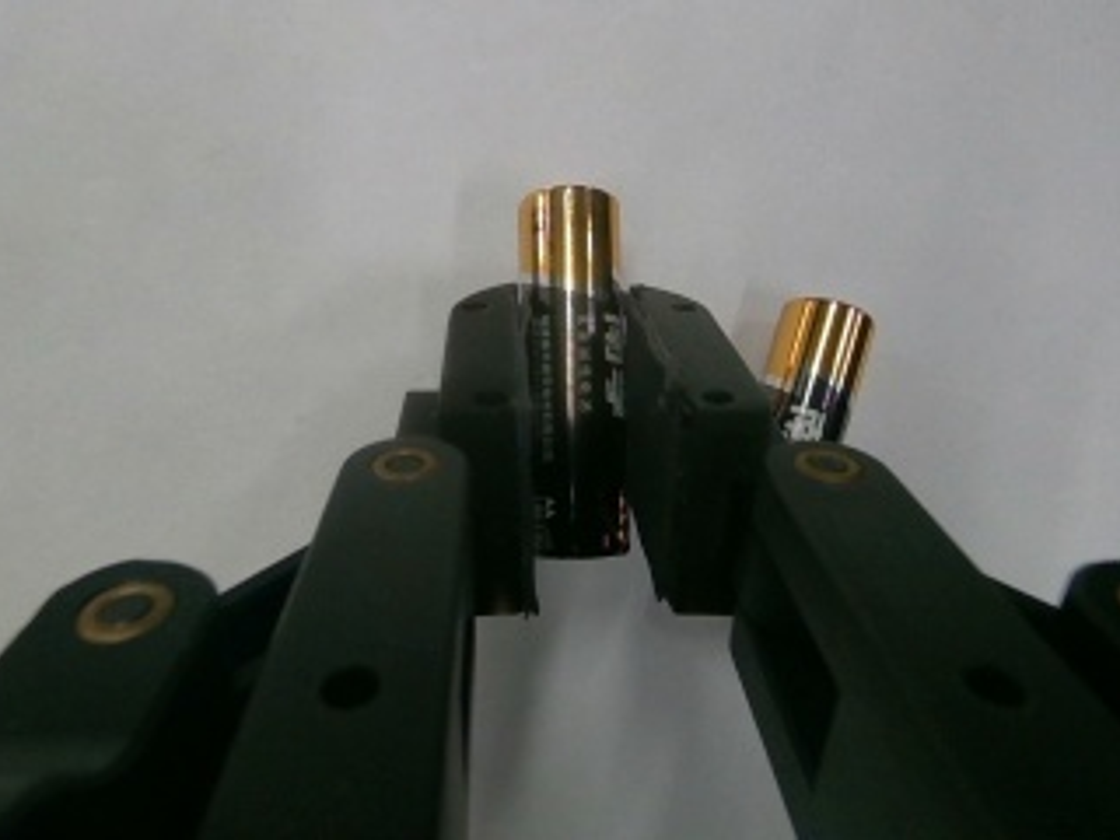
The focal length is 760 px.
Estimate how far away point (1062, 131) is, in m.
0.13
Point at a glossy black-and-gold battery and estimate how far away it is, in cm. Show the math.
Pixel: (568, 215)
Opposite edges: (566, 186), (587, 553)
Span in pixels = √((587 - 566)² + (553 - 186)²) = 368 px
Actual span ≈ 5.2 cm
Distance = focal length × actual span / span in pixels = 760 × 5.2 / 368 = 10.7 cm
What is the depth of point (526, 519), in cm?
8.9
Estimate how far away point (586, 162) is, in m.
0.13
